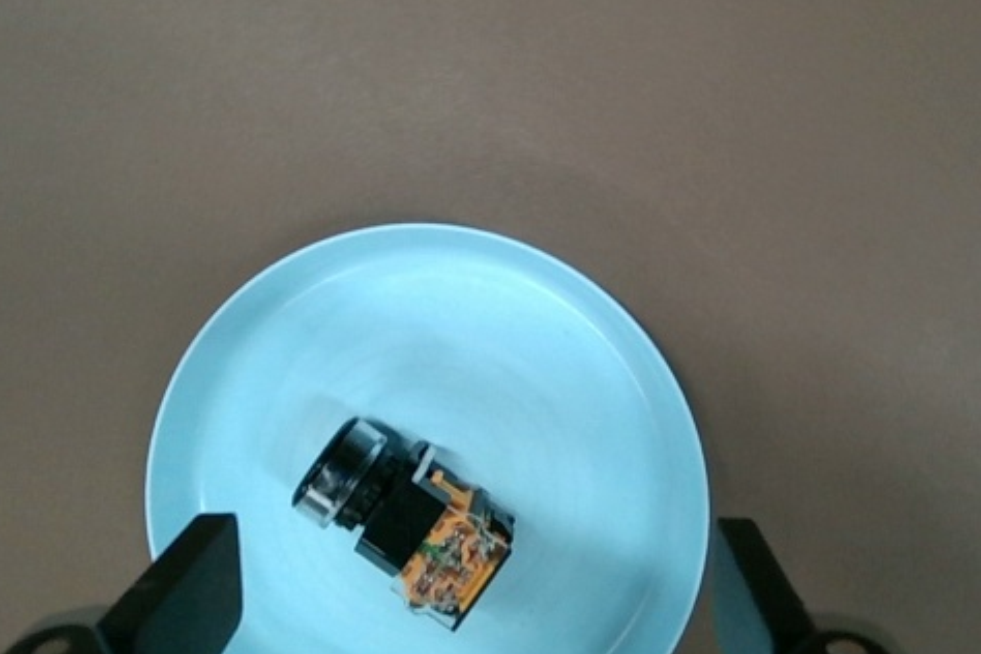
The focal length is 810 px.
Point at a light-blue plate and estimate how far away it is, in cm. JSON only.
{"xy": [452, 336], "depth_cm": 27.5}
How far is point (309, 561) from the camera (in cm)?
28.1
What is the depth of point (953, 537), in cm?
26.9
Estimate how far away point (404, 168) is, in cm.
28.1
